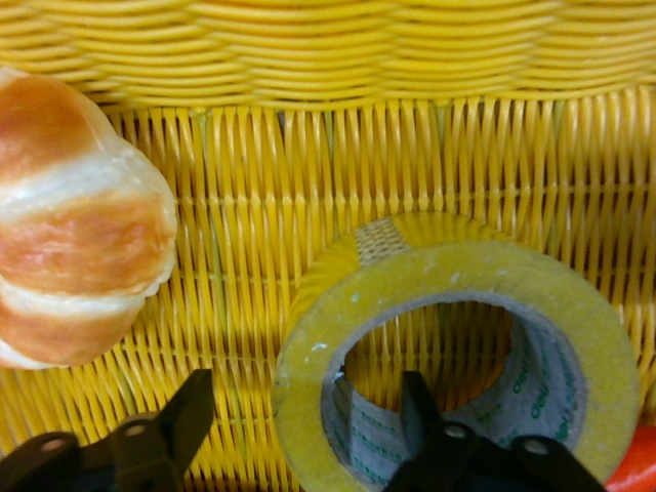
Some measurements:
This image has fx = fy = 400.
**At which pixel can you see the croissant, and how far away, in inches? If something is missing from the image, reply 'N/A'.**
[76, 219], 4.3 inches

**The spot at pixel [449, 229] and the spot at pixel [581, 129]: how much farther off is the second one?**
Roughly 0.8 inches

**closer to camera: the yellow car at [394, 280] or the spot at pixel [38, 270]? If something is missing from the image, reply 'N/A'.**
N/A

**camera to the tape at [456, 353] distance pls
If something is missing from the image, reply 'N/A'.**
Roughly 6.7 inches

